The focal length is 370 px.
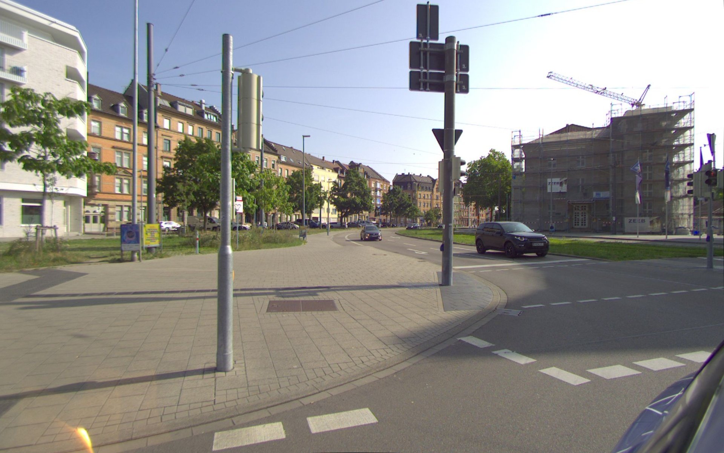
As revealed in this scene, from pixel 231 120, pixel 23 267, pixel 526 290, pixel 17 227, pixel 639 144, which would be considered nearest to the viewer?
pixel 231 120

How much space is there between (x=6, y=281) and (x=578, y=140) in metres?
59.6

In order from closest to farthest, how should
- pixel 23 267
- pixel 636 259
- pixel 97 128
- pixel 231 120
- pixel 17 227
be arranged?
pixel 231 120 < pixel 23 267 < pixel 636 259 < pixel 17 227 < pixel 97 128

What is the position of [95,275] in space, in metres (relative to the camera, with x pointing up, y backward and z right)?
(-1.32, -9.73, -6.80)

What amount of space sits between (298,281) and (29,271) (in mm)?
7352

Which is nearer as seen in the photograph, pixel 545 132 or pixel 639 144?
pixel 639 144

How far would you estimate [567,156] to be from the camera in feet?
175

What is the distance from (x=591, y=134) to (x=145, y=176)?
64.9 metres

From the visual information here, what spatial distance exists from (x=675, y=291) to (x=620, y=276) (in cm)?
257

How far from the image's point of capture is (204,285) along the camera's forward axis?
846cm

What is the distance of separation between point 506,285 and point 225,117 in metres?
8.33

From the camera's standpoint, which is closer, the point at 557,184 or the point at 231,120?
the point at 231,120

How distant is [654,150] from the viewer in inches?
1872

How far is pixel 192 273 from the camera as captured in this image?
33.6 feet

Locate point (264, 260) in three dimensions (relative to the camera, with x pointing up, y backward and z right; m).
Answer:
(-1.35, -13.88, -3.44)

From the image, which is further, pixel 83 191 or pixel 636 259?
pixel 83 191

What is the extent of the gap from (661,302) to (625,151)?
53.2 meters

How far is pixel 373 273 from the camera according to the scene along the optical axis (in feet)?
36.5

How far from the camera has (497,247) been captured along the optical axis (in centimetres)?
1890

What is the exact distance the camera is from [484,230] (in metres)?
20.1

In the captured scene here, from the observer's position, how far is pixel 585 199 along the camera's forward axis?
48216mm

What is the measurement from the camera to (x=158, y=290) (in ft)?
25.5

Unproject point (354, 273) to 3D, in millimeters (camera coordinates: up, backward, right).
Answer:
(-1437, -10858, -83)
